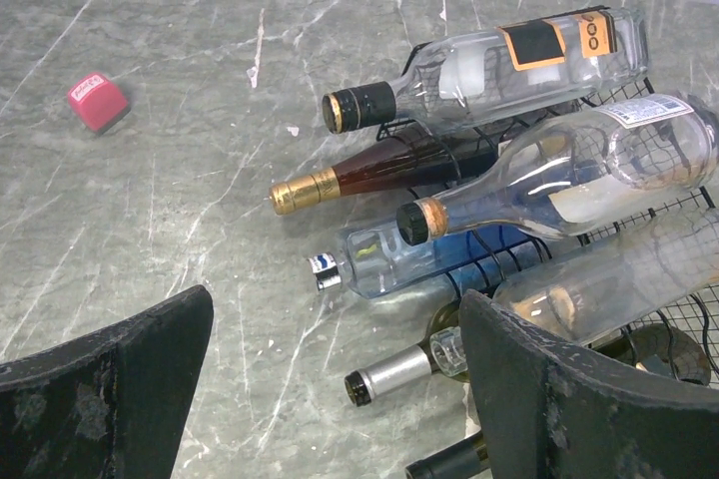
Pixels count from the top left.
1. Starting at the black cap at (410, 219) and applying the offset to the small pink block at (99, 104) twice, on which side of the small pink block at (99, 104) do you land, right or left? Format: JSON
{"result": "left"}
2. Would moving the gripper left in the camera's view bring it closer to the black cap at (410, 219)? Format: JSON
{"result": "no"}
